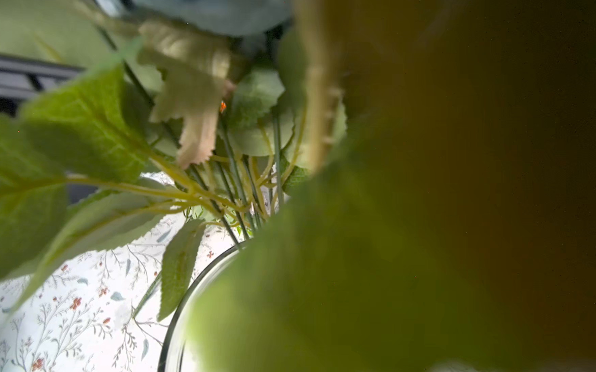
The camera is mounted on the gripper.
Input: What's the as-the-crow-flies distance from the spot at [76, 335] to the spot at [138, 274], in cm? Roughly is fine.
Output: about 10cm
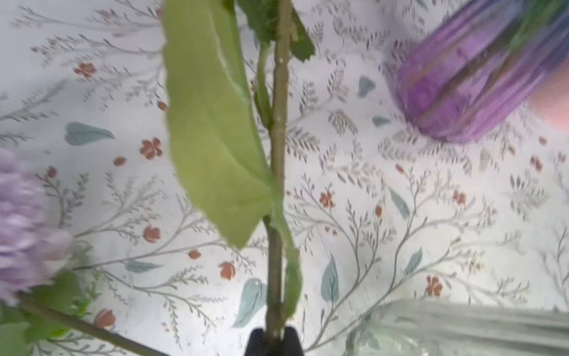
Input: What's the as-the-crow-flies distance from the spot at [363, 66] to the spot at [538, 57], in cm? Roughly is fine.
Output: about 15cm
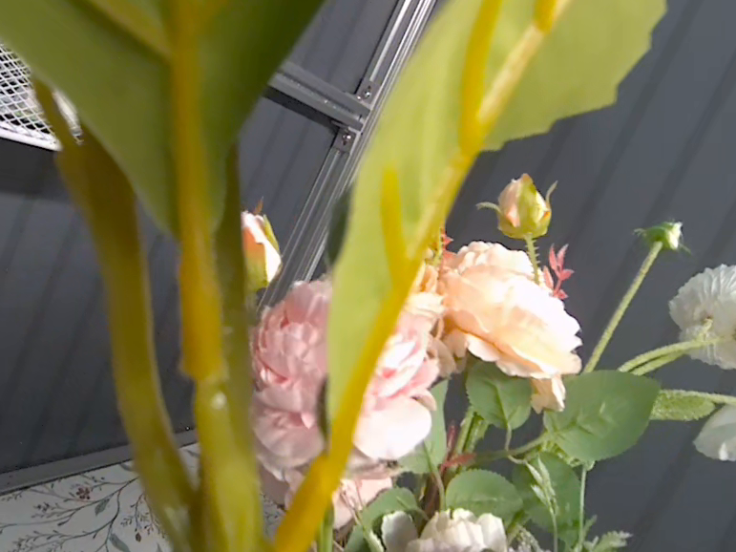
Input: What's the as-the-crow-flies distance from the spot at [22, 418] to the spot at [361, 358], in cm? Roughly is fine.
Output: about 65cm
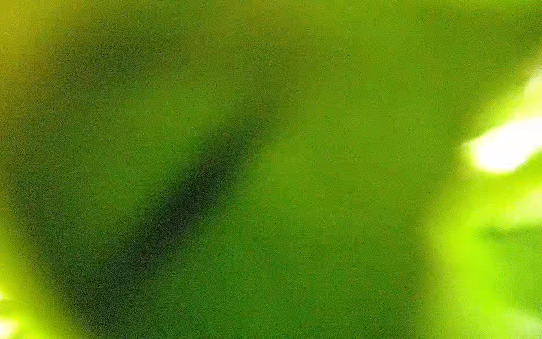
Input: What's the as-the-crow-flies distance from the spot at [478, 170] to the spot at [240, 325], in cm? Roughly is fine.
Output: about 5cm
